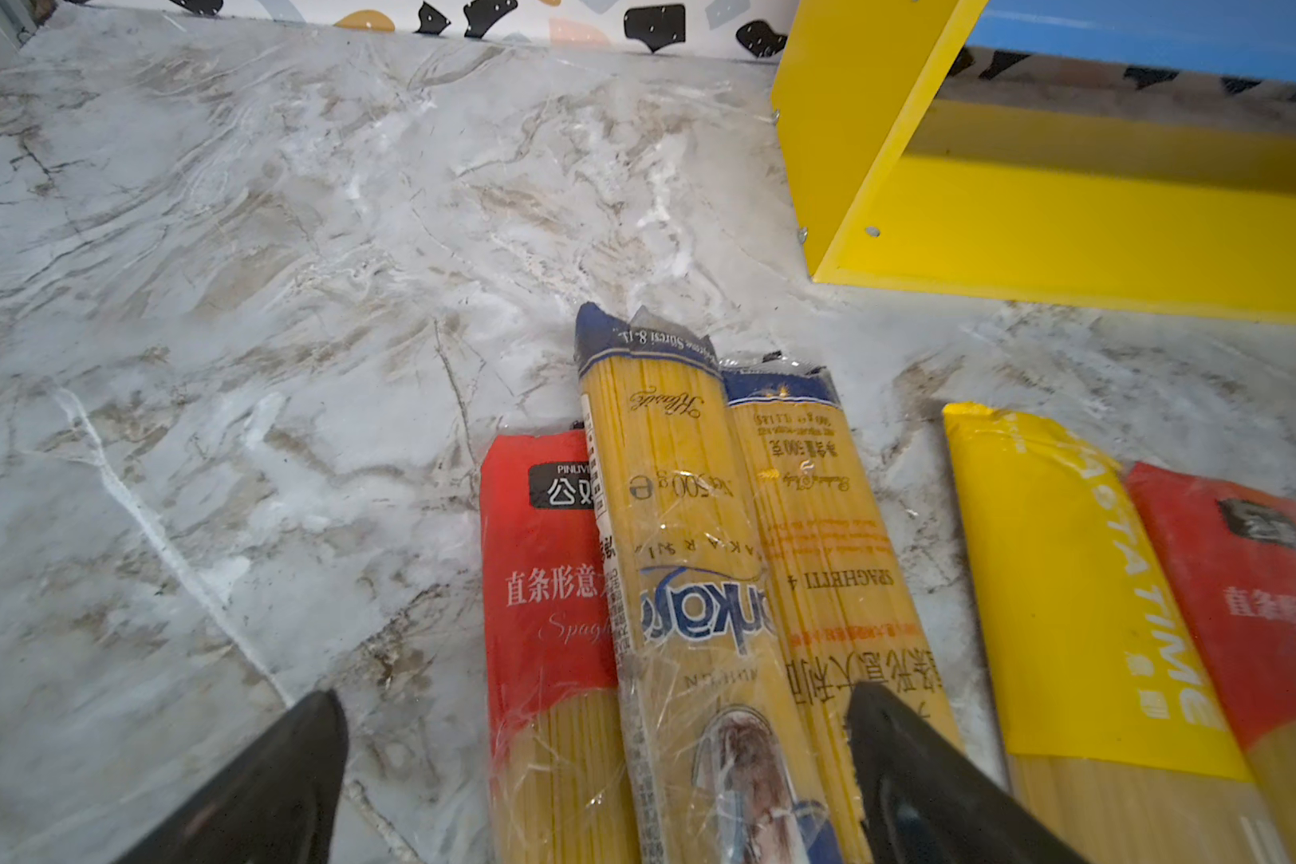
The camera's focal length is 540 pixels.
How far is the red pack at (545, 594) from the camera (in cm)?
19.8
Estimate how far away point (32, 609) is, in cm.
21.4
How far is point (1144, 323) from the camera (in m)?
0.350
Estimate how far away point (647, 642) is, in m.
0.180
